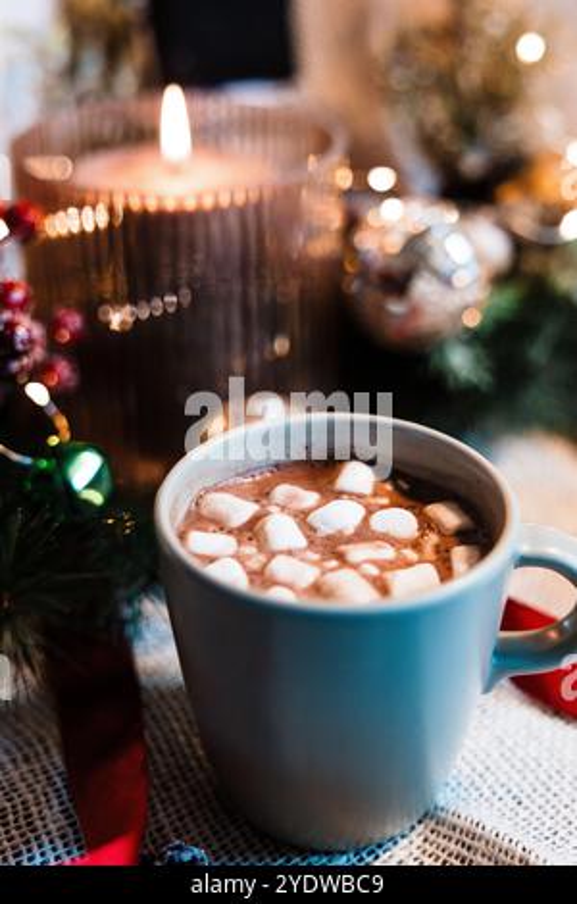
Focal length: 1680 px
Taking the mug rim and the mini marshmallow @ (347, 587) at their real sizes, the bigger is the mug rim.
The distance from the camera to the mini marshmallow @ (347, 587) comes out to 380 millimeters.
Checking the mug rim against the ribbed glass candle holder, the farther from the camera turns out to be the ribbed glass candle holder.
The lit candle sits 539 millimeters from the camera.
A grasp on the ribbed glass candle holder requires a jaw opening of about 100 millimeters.
